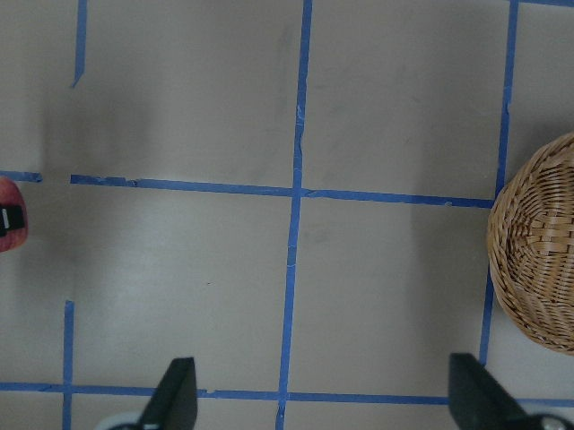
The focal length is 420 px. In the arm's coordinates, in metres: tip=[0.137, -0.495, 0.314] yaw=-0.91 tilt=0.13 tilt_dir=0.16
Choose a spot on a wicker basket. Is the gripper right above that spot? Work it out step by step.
Wicker basket: pixel (531, 221)
Spot straight below the gripper: (284, 265)
Error right in the image ≈ 0.284 m
Error up in the image ≈ 0.043 m
Image right, in the arm's axes = (cos(yaw), sin(yaw)) = (cos(-0.91), sin(-0.91)) = (0.614, -0.790)
Image up, in the arm's axes = (-sin(yaw), cos(yaw)) = (0.790, 0.614)
Move = error right · image right + error up · image up = 0.284 · (0.614, -0.790) + 0.043 · (0.790, 0.614) = (0.208, -0.198) m
New position = tip + move = (0.137, -0.495) + (0.208, -0.198) = (0.345, -0.693) m
Distance to move = √(0.208² + (-0.198)²) = 0.287 m
Lined up (within 0.02 m)? 0.287 ≥ 0.02, so no
